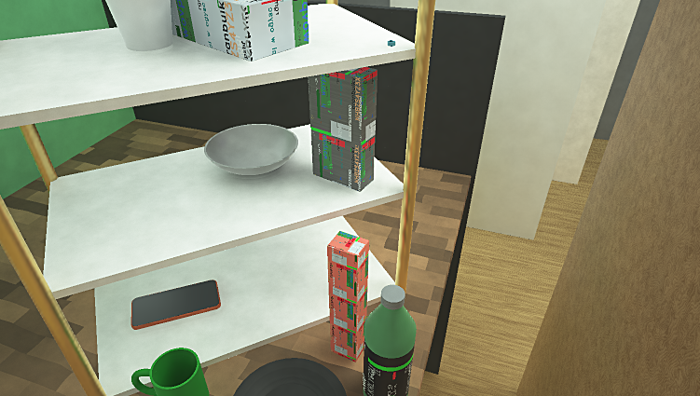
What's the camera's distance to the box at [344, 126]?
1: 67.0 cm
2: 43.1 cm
1
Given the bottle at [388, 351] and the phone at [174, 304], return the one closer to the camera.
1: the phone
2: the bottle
2
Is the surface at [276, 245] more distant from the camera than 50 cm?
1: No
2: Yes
2
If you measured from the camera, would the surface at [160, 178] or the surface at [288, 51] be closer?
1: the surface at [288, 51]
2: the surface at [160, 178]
1
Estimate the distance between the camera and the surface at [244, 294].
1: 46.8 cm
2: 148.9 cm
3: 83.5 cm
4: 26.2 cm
3
